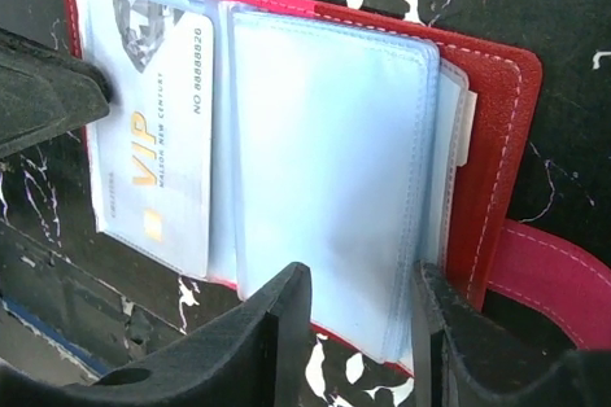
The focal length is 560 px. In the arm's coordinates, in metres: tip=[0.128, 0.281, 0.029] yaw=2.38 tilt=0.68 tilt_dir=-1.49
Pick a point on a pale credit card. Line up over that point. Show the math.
Pale credit card: pixel (145, 40)
Where the gripper would land: (373, 261)
Error right in the picture ≈ -0.076 m
Error up in the picture ≈ 0.055 m
Picture right, in the arm's axes = (cos(yaw), sin(yaw)) = (cos(2.38), sin(2.38)) = (-0.724, 0.690)
Picture up, in the arm's axes = (-sin(yaw), cos(yaw)) = (-0.690, -0.724)
Move = error right · picture right + error up · picture up = -0.076 · (-0.724, 0.690) + 0.055 · (-0.690, -0.724) = (0.017, -0.092) m
New position = tip + move = (0.128, 0.281) + (0.017, -0.092) = (0.145, 0.189) m
Length of the move = √(0.017² + (-0.092)²) = 0.094 m
Lined up to begin with (within 0.02 m)? 0.094 ≥ 0.02, so no
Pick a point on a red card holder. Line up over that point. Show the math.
Red card holder: pixel (540, 271)
Where the gripper would land: (373, 261)
Error right in the picture ≈ 0.044 m
Error up in the picture ≈ 0.007 m
Picture right, in the arm's axes = (cos(yaw), sin(yaw)) = (cos(2.38), sin(2.38)) = (-0.724, 0.690)
Picture up, in the arm's axes = (-sin(yaw), cos(yaw)) = (-0.690, -0.724)
Move = error right · picture right + error up · picture up = 0.044 · (-0.724, 0.690) + 0.007 · (-0.690, -0.724) = (-0.037, 0.025) m
New position = tip + move = (0.128, 0.281) + (-0.037, 0.025) = (0.091, 0.306) m
Length of the move = √((-0.037)² + 0.025²) = 0.045 m
Lined up to begin with (within 0.02 m)? 0.045 ≥ 0.02, so no
